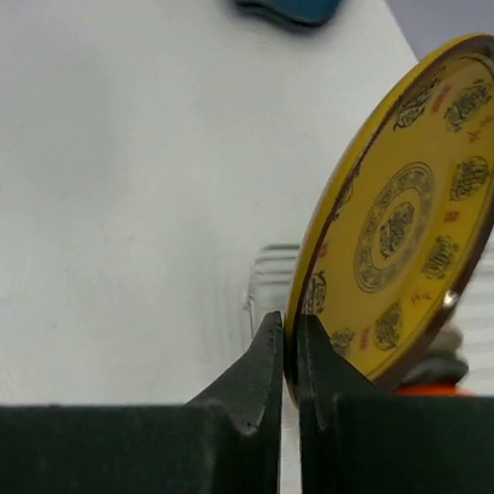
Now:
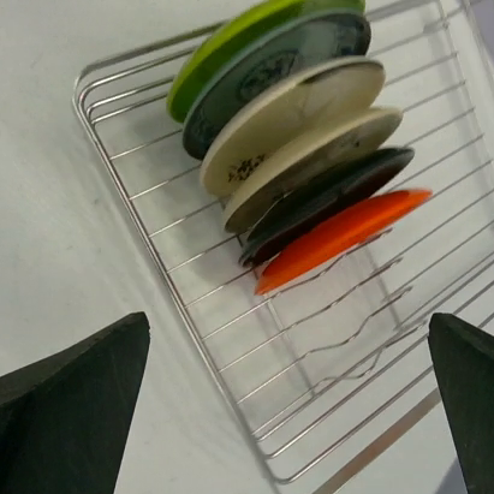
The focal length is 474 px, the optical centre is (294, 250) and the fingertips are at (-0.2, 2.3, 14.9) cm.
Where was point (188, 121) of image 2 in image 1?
[303, 286]
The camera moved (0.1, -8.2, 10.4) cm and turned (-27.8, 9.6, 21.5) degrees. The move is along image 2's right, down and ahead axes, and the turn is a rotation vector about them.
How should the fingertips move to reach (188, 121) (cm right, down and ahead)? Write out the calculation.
In image 1: (303, 286)
Lens distortion: small
Corrected for the turn = (303, 286) rotated by (27.8, -9.6, -21.5) degrees = (188, 58)
Disparity in y = 58 - 121 = -63 px
Pixels from centre = 58 - 250 = -192 px
Depth = (focal length * move down - pixels from centre * move ahead) / disparity = (474 * (-8.2) - (-192) * 10.4) / (-63) = (-3886.8 - (-1996.8)) / (-63) = -1890 / (-63) = 30.0 cm
Right of the camera = (x - centre x) * depth / focal length = (188 - 294) * 30.0 / 474 = -6.7 cm
Down from the camera = (y - centre y) * depth / focal length = (121 - 250) * 30.0 / 474 = -8.2 cm
From the fingertips = (right, down, depth) - fingertips = (-6.7, -8.2, 30.0) - (-0.2, 2.3, 14.9) = (-6.5, -10.5, 15.1) cm
Would closing now pinch that exact spot? no
